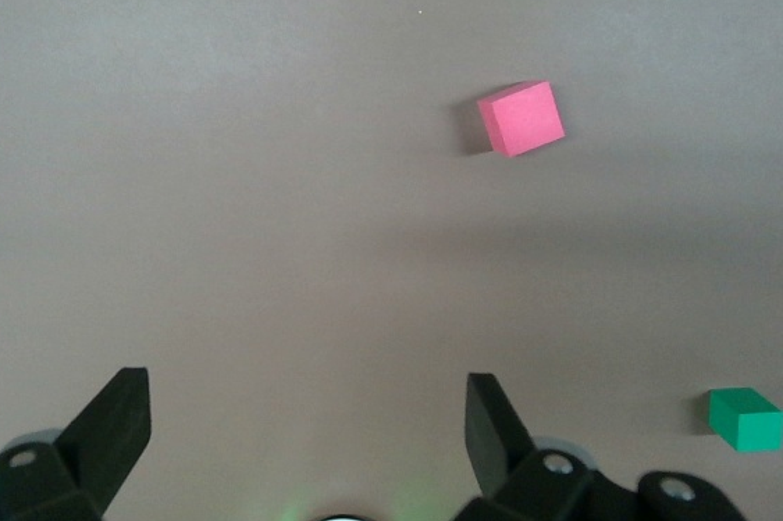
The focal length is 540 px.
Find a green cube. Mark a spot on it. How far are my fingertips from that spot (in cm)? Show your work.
Where the fingertips would meet: at (308, 402), depth ≈ 16.4 cm
Green cube: at (744, 418), depth ≈ 60.5 cm
Forward = object depth − fingertip depth = 60.5 − 16.4 = 44.1 cm
Right of the fingertips ≈ 46.6 cm
Down from the fingertips ≈ 18.7 cm
Total distance = √(forward² + right² + down²) = √(44.1² + 46.6² + 18.7²) = 66.8 cm
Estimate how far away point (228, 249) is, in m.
0.63
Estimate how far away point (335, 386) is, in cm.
66.4
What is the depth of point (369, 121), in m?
0.60
